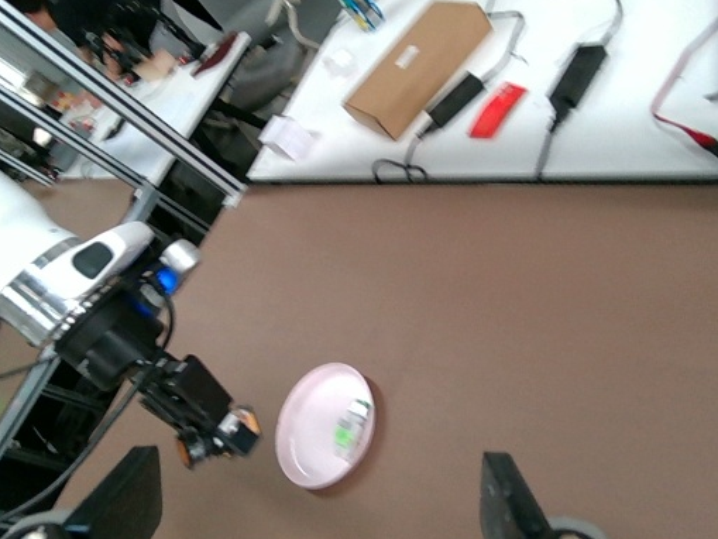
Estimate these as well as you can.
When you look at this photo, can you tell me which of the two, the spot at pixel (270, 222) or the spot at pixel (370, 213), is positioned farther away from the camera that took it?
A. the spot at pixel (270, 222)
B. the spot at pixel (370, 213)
A
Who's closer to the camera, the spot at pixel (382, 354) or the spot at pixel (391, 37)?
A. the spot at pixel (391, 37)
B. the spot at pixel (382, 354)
B
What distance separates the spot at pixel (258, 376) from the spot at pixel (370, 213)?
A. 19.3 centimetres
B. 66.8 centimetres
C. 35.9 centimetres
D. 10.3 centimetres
C
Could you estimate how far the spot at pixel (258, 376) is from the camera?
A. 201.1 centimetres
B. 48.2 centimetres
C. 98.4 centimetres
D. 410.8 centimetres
C
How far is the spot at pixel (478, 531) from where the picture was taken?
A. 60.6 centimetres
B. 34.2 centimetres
A
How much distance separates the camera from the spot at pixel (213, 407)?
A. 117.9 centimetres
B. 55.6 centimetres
B
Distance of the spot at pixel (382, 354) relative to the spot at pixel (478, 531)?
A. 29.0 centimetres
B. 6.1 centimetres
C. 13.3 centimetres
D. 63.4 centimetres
A
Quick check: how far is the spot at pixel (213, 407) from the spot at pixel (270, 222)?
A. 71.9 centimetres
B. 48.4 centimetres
A
